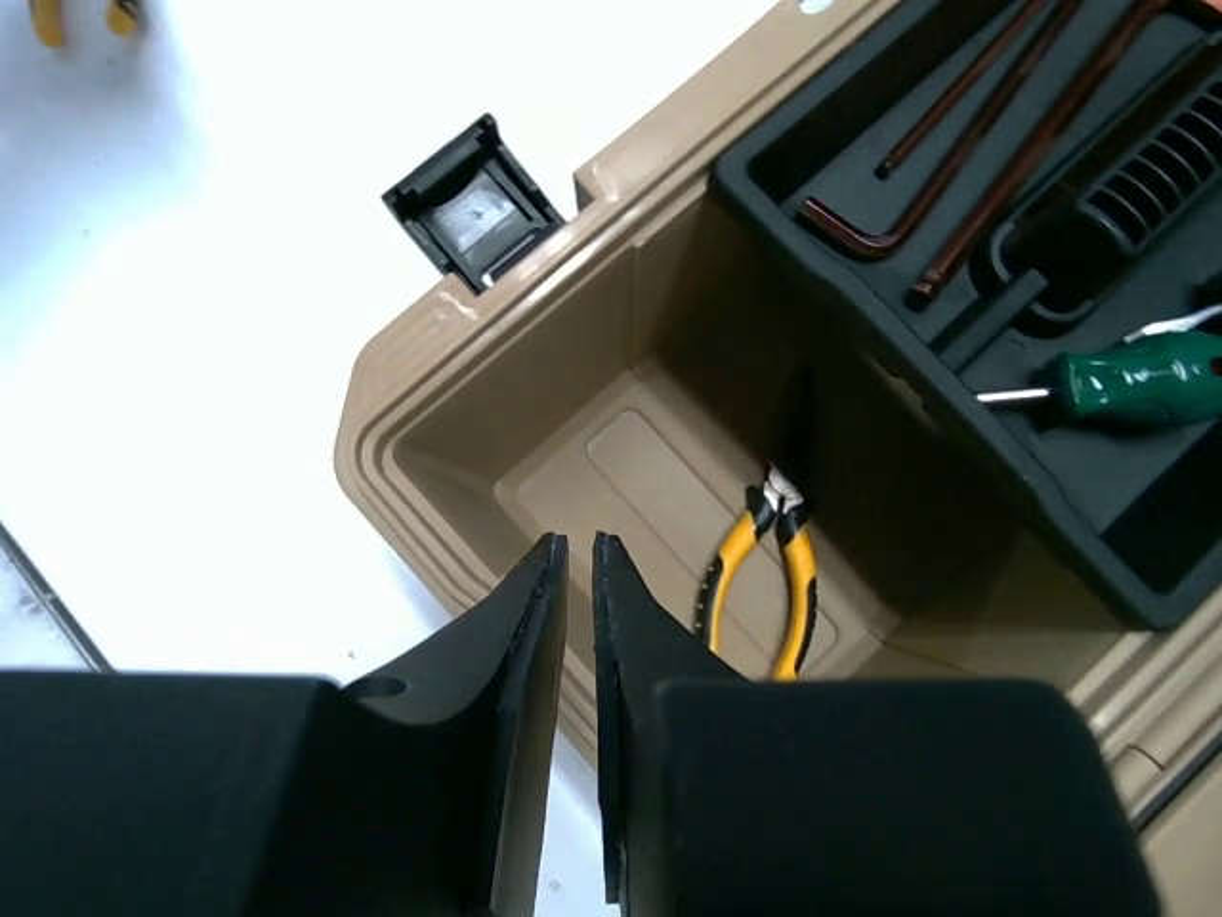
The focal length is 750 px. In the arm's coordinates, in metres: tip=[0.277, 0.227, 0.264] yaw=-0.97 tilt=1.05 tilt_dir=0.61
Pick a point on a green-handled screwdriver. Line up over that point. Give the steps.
Green-handled screwdriver: pixel (1152, 383)
Spot straight below the gripper: (605, 577)
Gap right in the picture ≈ 0.188 m
Gap up in the picture ≈ 0.064 m
Picture right, in the arm's axes = (cos(yaw), sin(yaw)) = (cos(-0.97), sin(-0.97)) = (0.565, -0.825)
Picture up, in the arm's axes = (-sin(yaw), cos(yaw)) = (0.825, 0.565)
Move = gap right × picture right + gap up × picture up = 0.188 × (0.565, -0.825) + 0.064 × (0.825, 0.565) = (0.159, -0.119) m
Target = tip + move = (0.277, 0.227) + (0.159, -0.119) = (0.436, 0.108) m
Distance to move = √(0.159² + (-0.119)²) = 0.199 m
Lined up before moving (within 0.02 m)? 0.199 ≥ 0.02, so no
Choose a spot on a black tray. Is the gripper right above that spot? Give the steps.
Black tray: pixel (1127, 505)
Spot straight below the gripper: (605, 577)
Gap right in the picture ≈ 0.194 m
Gap up in the picture ≈ 0.025 m
Picture right, in the arm's axes = (cos(yaw), sin(yaw)) = (cos(-0.97), sin(-0.97)) = (0.565, -0.825)
Picture up, in the arm's axes = (-sin(yaw), cos(yaw)) = (0.825, 0.565)
Move = gap right × picture right + gap up × picture up = 0.194 × (0.565, -0.825) + 0.025 × (0.825, 0.565) = (0.130, -0.146) m
Target = tip + move = (0.277, 0.227) + (0.130, -0.146) = (0.407, 0.081) m
Distance to move = √(0.130² + (-0.146)²) = 0.195 m
Lined up (within 0.02 m)? 0.195 ≥ 0.02, so no
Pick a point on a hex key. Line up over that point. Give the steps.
Hex key: pixel (871, 247)
Spot straight below the gripper: (605, 577)
Gap right in the picture ≈ 0.103 m
Gap up in the picture ≈ 0.121 m
Picture right, in the arm's axes = (cos(yaw), sin(yaw)) = (cos(-0.97), sin(-0.97)) = (0.565, -0.825)
Picture up, in the arm's axes = (-sin(yaw), cos(yaw)) = (0.825, 0.565)
Move = gap right × picture right + gap up × picture up = 0.103 × (0.565, -0.825) + 0.121 × (0.825, 0.565) = (0.158, -0.017) m
Target = tip + move = (0.277, 0.227) + (0.158, -0.017) = (0.435, 0.210) m
Distance to move = √(0.158² + (-0.017)²) = 0.159 m
Lined up before moving (within 0.02 m)? 0.159 ≥ 0.02, so no
